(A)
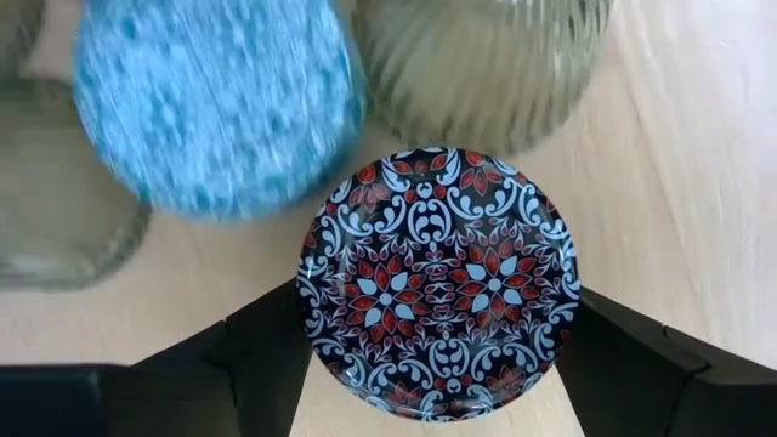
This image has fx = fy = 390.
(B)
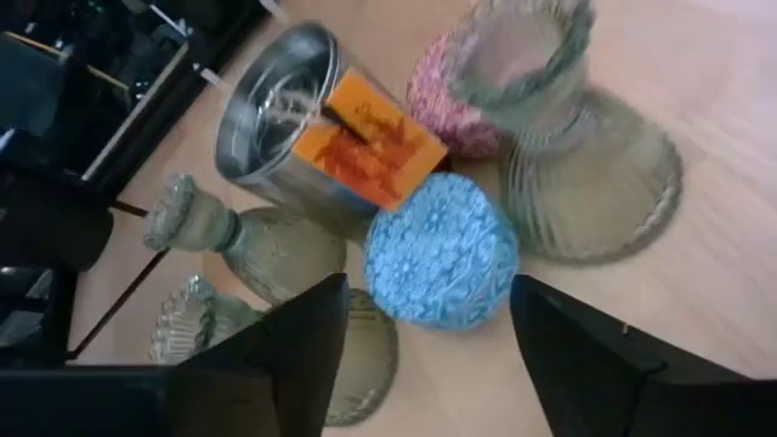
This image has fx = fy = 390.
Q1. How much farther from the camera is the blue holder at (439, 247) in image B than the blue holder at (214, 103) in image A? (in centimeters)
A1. 6.6

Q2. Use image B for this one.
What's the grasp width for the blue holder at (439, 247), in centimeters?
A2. 6.0

